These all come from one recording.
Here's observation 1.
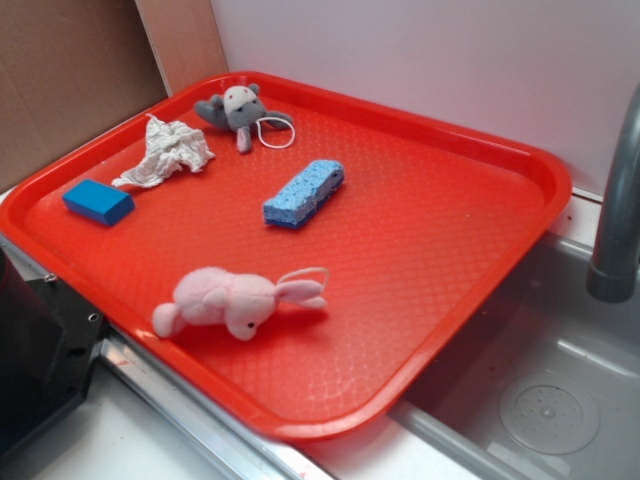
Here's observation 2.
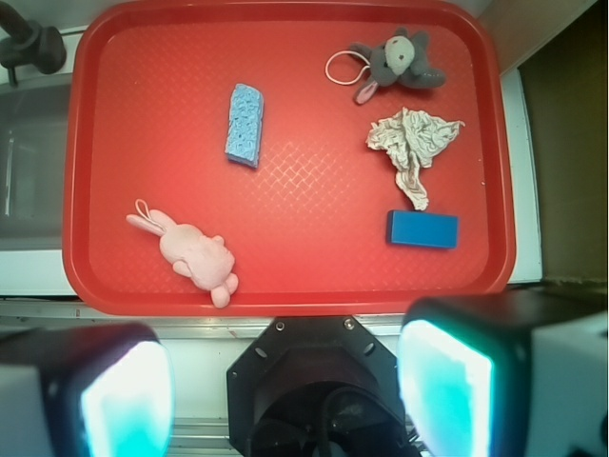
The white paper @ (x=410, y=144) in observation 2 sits 27.0 centimetres from the camera.
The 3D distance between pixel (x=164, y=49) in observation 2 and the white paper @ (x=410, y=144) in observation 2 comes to 25.3 centimetres.
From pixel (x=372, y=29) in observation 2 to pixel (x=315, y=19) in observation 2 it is 5.8 centimetres.
